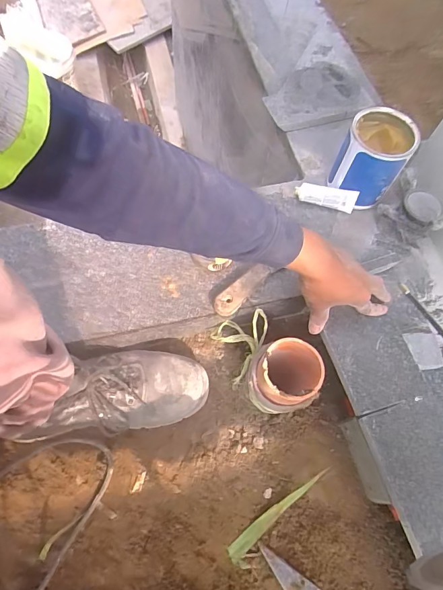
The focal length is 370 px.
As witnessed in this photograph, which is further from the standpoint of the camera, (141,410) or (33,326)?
(141,410)

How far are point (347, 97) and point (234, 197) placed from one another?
56.8cm

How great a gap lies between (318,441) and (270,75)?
735 millimetres

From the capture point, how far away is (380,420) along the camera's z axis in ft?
1.529

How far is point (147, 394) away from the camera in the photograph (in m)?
0.517

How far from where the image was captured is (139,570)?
48.6 centimetres

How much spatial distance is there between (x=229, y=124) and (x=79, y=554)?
3.252ft

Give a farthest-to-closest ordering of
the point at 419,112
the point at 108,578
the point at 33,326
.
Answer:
the point at 419,112
the point at 108,578
the point at 33,326

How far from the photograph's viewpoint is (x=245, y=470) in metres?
0.544

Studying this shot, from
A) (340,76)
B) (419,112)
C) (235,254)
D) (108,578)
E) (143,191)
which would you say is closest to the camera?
(143,191)

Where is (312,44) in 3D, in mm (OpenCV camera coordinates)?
(207, -572, 852)

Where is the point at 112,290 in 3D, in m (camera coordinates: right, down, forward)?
(-0.162, -0.006, 0.555)

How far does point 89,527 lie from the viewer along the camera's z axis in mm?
503

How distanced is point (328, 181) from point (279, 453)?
1.490ft

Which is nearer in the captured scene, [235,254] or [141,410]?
[235,254]

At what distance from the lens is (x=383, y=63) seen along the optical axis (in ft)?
3.528

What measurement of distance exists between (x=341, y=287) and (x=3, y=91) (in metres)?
0.365

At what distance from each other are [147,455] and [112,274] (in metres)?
0.273

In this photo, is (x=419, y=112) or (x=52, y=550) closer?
(x=52, y=550)

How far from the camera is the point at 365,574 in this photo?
51.4cm

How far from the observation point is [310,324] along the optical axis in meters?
0.510

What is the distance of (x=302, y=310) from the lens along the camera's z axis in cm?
65.5

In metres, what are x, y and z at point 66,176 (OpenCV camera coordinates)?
(-0.101, -0.078, 0.244)
